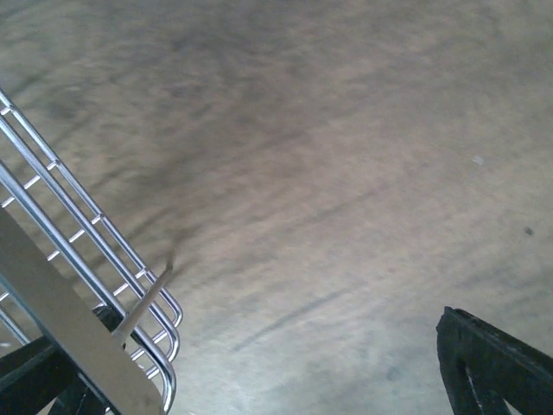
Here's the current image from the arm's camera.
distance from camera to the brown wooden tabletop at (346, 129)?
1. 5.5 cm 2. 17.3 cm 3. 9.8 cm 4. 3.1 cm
2. 17.3 cm

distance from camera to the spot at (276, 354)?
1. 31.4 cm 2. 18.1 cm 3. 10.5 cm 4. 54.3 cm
2. 18.1 cm

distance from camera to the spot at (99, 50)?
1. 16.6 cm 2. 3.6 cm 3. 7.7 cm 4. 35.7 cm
1. 16.6 cm

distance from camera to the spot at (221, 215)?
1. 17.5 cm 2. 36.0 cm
1. 17.5 cm

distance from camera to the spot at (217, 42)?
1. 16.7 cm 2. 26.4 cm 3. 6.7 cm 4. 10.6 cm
1. 16.7 cm

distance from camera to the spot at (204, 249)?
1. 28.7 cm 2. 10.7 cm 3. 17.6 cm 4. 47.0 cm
3. 17.6 cm

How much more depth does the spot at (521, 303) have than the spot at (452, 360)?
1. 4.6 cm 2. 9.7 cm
2. 9.7 cm

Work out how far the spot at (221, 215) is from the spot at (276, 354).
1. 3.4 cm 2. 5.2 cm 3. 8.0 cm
3. 8.0 cm

